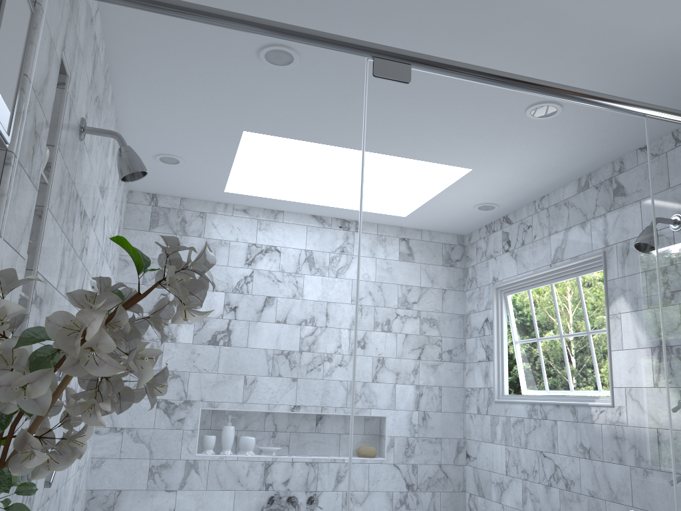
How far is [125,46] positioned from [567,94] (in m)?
5.05

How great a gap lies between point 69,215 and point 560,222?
4450 mm

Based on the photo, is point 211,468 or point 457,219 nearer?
point 211,468

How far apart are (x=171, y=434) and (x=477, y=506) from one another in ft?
8.77

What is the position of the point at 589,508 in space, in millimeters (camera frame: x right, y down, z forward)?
(1721, 1749, 4076)

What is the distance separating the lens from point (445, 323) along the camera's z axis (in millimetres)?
5980

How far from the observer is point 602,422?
4410 millimetres

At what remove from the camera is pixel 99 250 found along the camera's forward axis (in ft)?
17.5

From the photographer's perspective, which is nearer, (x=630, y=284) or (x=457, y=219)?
(x=630, y=284)

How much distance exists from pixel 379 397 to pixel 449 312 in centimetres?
122

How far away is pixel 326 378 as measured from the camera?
5532 millimetres

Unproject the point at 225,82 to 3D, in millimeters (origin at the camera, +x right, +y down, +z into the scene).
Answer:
(-1121, -1677, 5729)

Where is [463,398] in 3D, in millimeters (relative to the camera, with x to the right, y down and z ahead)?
(1151, 1339, 5534)

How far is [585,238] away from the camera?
548 centimetres

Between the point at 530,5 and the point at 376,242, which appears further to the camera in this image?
the point at 376,242

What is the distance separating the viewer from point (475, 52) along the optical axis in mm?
1988

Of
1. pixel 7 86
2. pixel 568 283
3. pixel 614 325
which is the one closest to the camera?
pixel 7 86

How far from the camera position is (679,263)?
4.90 meters

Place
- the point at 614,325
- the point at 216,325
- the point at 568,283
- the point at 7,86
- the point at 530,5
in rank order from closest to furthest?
the point at 7,86
the point at 530,5
the point at 614,325
the point at 568,283
the point at 216,325

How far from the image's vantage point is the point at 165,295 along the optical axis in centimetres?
591

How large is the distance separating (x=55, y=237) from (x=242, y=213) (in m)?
2.21

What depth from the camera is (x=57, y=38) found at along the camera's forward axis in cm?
495

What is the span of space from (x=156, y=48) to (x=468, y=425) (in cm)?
457
